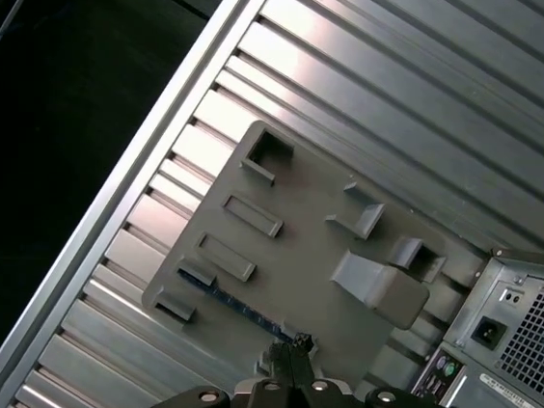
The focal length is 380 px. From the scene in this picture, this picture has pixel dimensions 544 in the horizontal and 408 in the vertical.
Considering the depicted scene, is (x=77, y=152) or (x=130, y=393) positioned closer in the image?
(x=130, y=393)

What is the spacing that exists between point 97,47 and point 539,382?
1.34 metres

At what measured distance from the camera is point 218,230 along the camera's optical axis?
357mm

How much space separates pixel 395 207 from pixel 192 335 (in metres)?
0.23

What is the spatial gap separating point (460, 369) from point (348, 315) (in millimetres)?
100

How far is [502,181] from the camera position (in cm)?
37.6

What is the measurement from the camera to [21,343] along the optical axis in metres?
0.35

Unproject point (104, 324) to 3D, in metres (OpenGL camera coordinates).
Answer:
(-0.160, -0.115, -0.358)

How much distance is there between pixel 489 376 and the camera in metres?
0.28

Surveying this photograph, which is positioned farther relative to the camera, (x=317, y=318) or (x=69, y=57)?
(x=69, y=57)

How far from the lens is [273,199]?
14.21 inches

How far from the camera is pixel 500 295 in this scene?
345mm

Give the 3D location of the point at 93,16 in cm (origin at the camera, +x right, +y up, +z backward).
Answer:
(-57.2, 59.8, -120.6)

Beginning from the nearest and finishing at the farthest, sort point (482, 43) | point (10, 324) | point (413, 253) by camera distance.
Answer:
point (413, 253) < point (482, 43) < point (10, 324)

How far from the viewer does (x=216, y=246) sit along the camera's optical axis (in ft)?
1.15

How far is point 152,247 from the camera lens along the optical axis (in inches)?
14.33

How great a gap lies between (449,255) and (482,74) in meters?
0.18

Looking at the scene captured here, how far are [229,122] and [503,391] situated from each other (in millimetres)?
308

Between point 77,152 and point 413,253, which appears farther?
point 77,152

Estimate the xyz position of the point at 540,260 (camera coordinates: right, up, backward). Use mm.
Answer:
(212, -45, -302)

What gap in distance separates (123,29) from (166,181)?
3.478 ft

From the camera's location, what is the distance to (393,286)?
22.3 centimetres

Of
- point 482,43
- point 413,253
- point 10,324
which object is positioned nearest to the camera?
point 413,253
